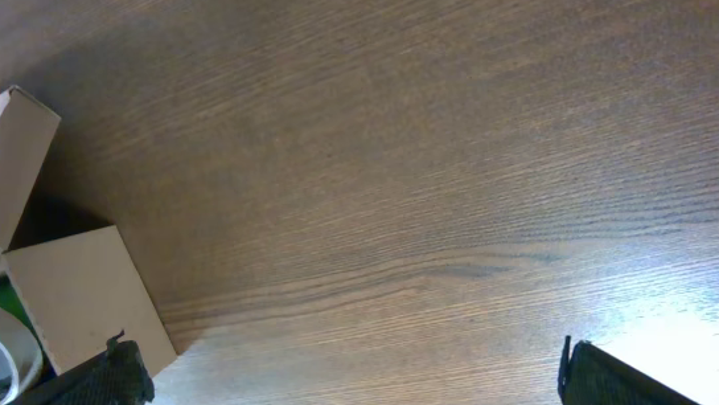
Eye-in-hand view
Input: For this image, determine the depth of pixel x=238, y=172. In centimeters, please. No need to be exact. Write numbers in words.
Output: thirty-five centimetres
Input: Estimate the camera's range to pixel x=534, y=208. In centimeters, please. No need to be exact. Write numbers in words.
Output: thirty centimetres
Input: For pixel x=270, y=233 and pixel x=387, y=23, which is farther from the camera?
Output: pixel x=270, y=233
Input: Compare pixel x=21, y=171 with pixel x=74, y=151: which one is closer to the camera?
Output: pixel x=21, y=171
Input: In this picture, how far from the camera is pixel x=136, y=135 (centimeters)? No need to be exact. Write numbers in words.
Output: thirty-six centimetres
